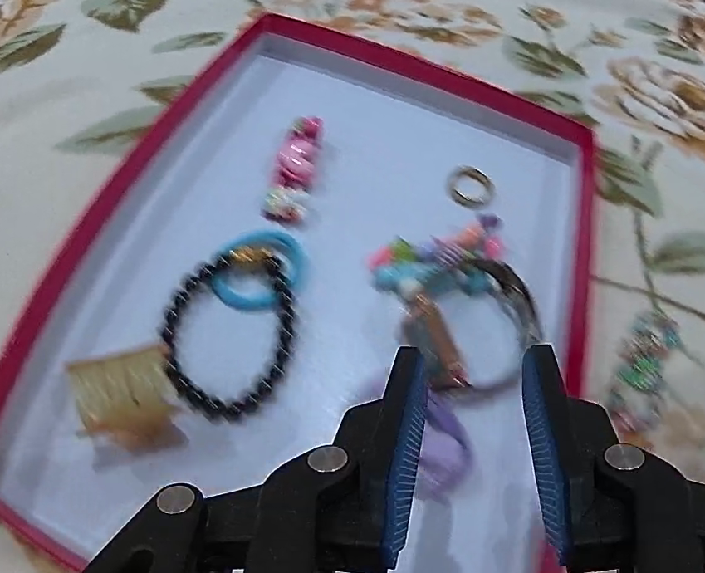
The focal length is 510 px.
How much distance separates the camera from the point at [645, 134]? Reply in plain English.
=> Around 30.1 cm.
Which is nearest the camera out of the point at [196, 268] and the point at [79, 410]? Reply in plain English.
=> I'd say the point at [79, 410].
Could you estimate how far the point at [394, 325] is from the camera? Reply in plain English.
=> Close to 21.9 cm.
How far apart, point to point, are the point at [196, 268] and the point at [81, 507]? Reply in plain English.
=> It's about 11.1 cm.
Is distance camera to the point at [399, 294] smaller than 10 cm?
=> no
